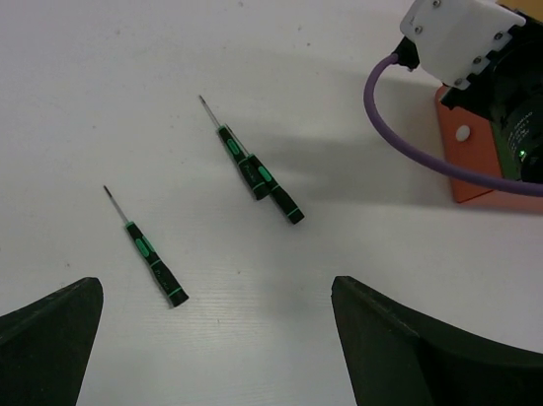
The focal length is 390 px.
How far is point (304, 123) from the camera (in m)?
0.496
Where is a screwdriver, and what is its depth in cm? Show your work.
Location: (249, 171)
Edges: (201, 95), (264, 196)
Size in the image = √((264 − 201)² + (196 − 95)²) = 119 px
Physical size ≈ 14.5 cm
Depth = focal length × physical size / size in the image = 390 × 14.5 / 119 = 47.5 cm
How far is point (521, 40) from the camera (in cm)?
27.4
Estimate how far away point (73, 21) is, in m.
0.434
